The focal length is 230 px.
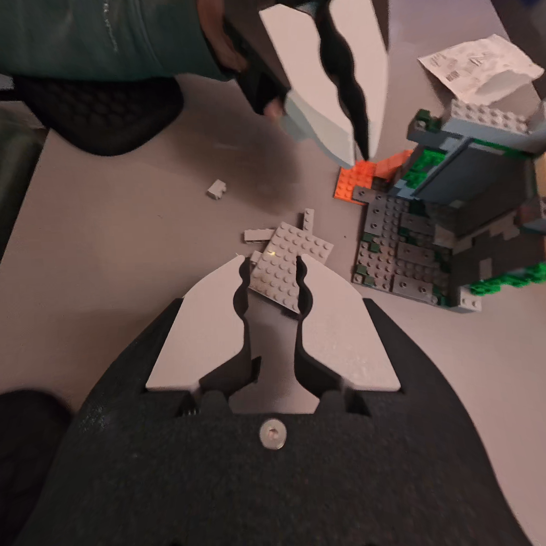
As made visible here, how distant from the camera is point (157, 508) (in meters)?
0.040

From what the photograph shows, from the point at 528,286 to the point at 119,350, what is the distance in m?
0.346

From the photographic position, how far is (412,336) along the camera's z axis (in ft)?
0.607

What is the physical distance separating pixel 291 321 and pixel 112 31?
11.03 inches

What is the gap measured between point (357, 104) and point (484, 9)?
43.1 centimetres

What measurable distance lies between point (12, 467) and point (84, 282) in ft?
0.390

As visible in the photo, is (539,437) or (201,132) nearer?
(539,437)

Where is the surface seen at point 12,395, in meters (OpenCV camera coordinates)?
(-0.172, 0.081, 0.152)

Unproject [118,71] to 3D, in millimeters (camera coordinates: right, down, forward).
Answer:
(-145, -189, 215)

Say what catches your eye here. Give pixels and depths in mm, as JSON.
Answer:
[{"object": "small grey brick", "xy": [216, 189], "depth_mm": 213}, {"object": "orange plate", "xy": [354, 183], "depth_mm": 226}]

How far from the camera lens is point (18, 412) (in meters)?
0.145

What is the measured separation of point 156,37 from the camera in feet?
0.608

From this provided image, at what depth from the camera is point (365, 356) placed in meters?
0.071

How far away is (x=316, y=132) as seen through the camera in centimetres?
13.6

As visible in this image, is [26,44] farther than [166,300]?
Yes

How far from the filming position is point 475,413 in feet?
0.555

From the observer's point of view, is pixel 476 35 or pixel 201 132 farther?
pixel 476 35

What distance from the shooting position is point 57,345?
172 millimetres
